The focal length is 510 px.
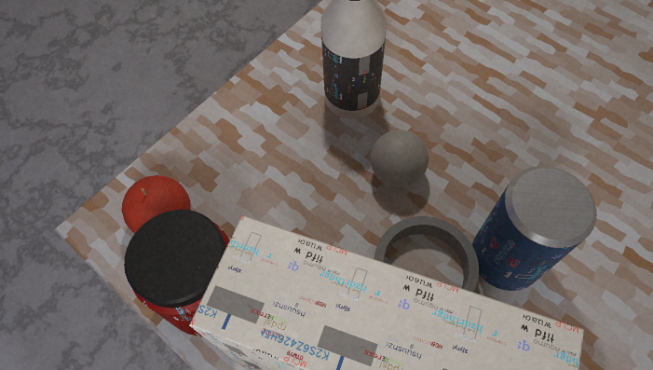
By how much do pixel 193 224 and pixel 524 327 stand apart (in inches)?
9.69

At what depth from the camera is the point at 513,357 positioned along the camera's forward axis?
22.9cm

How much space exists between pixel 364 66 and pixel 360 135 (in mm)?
87

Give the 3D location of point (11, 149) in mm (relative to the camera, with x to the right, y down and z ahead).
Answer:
(-944, -107, 1534)

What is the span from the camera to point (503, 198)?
14.96 inches

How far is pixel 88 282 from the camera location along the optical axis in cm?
133.8

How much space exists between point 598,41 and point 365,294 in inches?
20.16

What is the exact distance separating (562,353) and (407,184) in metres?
0.27

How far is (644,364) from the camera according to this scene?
43.0 cm

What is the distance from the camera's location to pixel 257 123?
1.817ft

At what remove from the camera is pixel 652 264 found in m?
0.47

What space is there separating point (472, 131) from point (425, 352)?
1.167 feet

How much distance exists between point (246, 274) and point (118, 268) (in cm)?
28.3

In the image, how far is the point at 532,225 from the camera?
0.36 m

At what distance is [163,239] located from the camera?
0.38 meters

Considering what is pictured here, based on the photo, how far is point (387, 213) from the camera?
50.1cm

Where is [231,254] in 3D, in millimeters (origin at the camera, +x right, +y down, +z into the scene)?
(-48, 35, 255)

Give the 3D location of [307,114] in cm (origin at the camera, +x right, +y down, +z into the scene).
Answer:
(-2.0, -7.8, 55.8)
